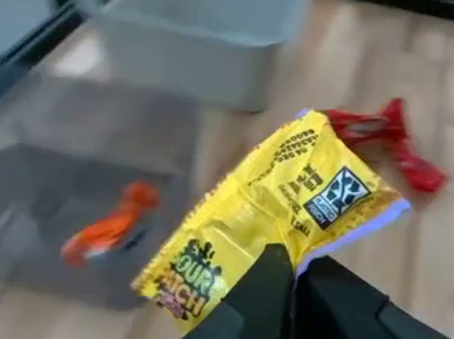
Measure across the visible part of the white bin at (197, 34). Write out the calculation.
Physical span ≈ 19.1 cm
Edges: (76, 0), (283, 45)
Span in pixels = √((283 − 76)² + (45 − 0)²) = 212 px
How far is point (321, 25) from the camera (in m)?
0.534
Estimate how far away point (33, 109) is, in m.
0.352
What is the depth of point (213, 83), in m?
0.406
